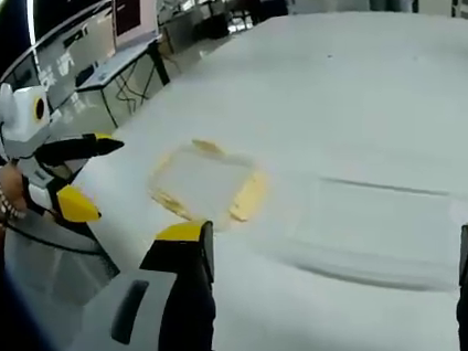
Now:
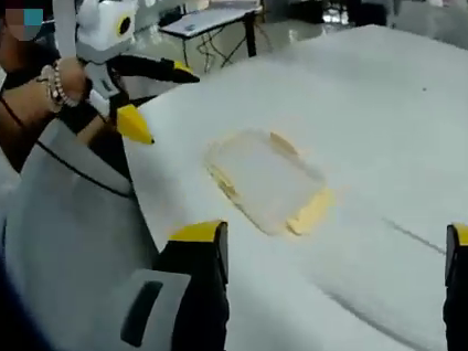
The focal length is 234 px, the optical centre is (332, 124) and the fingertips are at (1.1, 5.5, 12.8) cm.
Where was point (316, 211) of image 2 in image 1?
[253, 193]
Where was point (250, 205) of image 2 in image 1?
[194, 212]
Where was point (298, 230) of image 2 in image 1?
[243, 216]
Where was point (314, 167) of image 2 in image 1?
[239, 156]
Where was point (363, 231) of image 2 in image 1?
[303, 195]
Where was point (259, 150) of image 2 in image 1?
[191, 161]
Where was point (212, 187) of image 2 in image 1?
[159, 209]
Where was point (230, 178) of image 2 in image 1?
[171, 194]
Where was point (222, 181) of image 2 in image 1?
[165, 200]
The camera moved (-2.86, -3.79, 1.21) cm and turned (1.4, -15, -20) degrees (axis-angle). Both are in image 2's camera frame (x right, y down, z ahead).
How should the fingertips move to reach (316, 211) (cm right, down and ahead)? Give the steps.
Match in image 1: (253, 193)
Lens distortion: small
Corrected for the turn = (253, 193) rotated by (-1.4, 15, 20) degrees = (297, 175)
Disparity in y = 175 - 211 = -36 px
Pixels from centre = 175 - 124 = 51 px
Depth = (focal length * move down - pixels from centre * move ahead) / disparity = (234 * (-3.79) - 51 * 1.21) / (-36) = (-886.86 - 61.71) / (-36) = -948.57 / (-36) = 26.3 cm
Right of the camera ~ -1.9 cm
Down from the camera ~ 10.3 cm
Offset = (right, down, depth) - fingertips = (-1.9, 10.3, 26.3) - (1.1, 5.5, 12.8) = (-3.0, 4.8, 13.5) cm
Would closing now pinch that exact spot? no
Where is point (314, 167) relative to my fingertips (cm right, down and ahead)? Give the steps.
Match in image 1: (239, 156)
Lens distortion: small
Corrected for the turn = (239, 156) rotated by (-1.4, 15, 20) degrees = (298, 138)
Disparity in y = 138 - 167 = -29 px
Pixels from centre = 138 - 124 = 14 px
Depth = (focal length * move down - pixels from centre * move ahead) / disparity = (234 * (-3.79) - 14 * 1.21) / (-29) = (-886.86 - 16.94) / (-29) = -903.8 / (-29) = 31.2 cm
Right of the camera = (x - centre x) * depth / focal length = (314 - 332) * 31.2 / 234 = -2.4 cm
Down from the camera = (y - centre y) * depth / focal length = (167 - 124) * 31.2 / 234 = 5.7 cm
Offset = (right, down, depth) - fingertips = (-2.4, 5.7, 31.2) - (1.1, 5.5, 12.8) = (-3.5, 0.2, 18.4) cm
Would closing now pinch that exact spot? no
